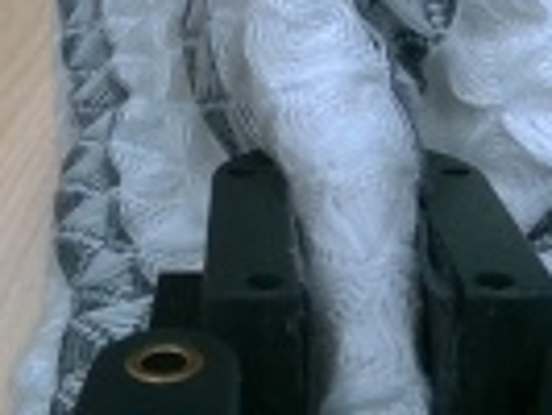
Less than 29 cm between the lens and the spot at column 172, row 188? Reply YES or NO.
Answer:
YES
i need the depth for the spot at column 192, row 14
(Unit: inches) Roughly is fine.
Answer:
About 6 in from the camera.
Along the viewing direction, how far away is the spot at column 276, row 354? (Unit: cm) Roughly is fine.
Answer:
It's about 8 cm away.
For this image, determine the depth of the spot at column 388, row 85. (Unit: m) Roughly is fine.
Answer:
It's 0.11 m away.
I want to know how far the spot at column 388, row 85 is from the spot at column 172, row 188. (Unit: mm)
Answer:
Somewhere around 41 mm.
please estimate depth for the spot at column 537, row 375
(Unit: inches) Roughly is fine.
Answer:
Depth: 3 in.
